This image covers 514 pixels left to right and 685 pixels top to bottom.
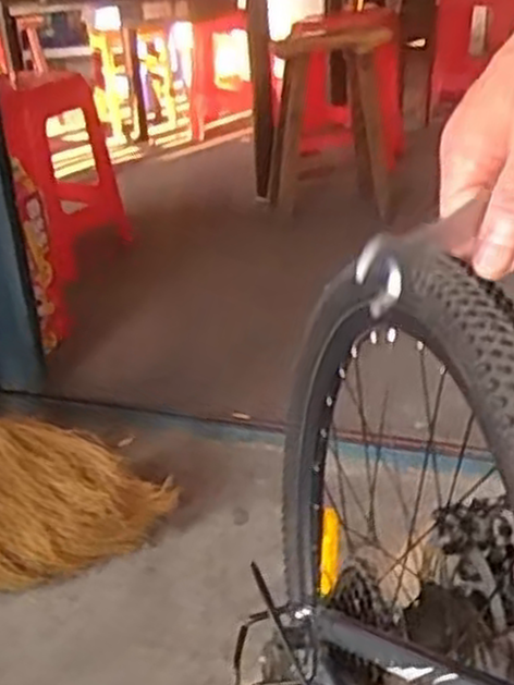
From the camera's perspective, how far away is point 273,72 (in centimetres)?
265.2

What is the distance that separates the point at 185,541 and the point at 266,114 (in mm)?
1748

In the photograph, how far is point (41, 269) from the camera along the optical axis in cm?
175.4

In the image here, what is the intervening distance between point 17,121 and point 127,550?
119.7 cm

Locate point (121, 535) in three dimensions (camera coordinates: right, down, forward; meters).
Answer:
(-0.199, 0.284, 1.209)

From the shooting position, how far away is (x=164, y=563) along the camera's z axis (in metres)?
1.20

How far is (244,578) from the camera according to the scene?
1.15 metres

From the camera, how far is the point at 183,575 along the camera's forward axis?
3.880 feet

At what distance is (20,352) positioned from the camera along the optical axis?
5.309ft

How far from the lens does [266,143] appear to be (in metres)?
2.73

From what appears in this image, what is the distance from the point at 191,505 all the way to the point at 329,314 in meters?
0.65

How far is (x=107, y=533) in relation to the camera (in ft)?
3.91

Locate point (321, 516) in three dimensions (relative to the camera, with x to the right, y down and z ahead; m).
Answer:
(0.068, 0.184, 0.883)

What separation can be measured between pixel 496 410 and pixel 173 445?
1077 mm

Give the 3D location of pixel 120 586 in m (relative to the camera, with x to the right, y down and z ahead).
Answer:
(-0.192, 0.344, 1.150)

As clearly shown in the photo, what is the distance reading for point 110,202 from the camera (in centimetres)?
240.9
